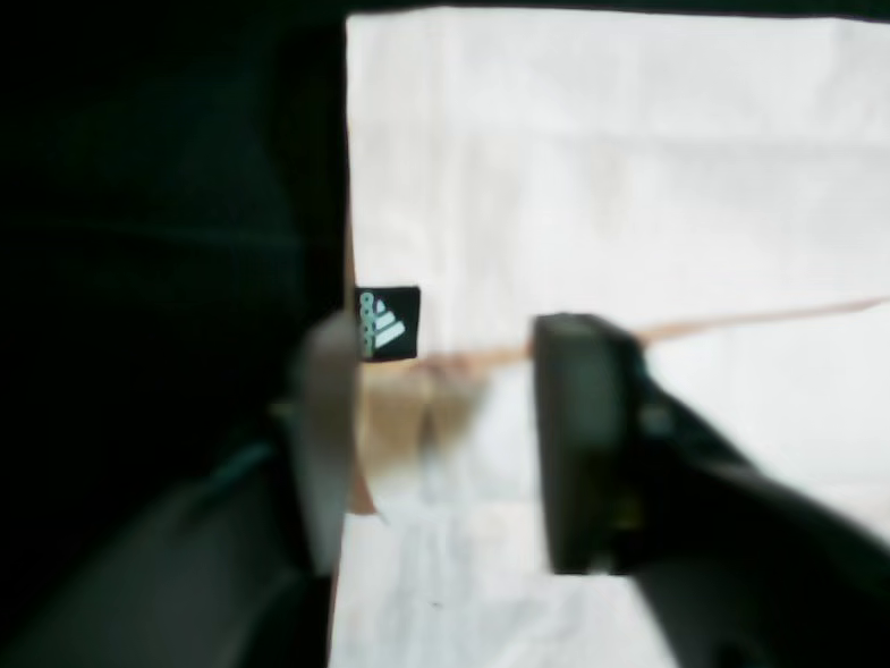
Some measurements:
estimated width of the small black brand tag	0.015 meters.
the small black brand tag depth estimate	0.154 meters.
